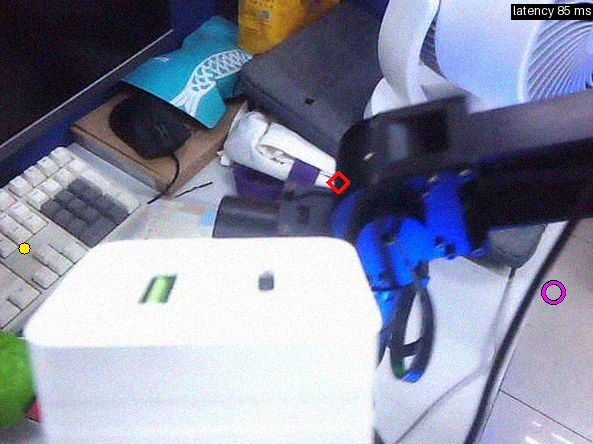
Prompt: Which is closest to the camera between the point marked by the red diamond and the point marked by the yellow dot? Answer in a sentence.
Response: Comparing the point marked by the red diamond and the point marked by the yellow dot, the smaller distance from the camera belongs to the point marked by the red diamond.

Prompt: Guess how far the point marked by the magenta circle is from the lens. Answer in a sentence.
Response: The point marked by the magenta circle appears at a camera distance of 160.9 centimeters.

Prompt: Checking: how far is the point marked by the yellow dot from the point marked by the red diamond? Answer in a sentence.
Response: The distance separating the point marked by the yellow dot and the point marked by the red diamond is roughly 42.6 centimeters.

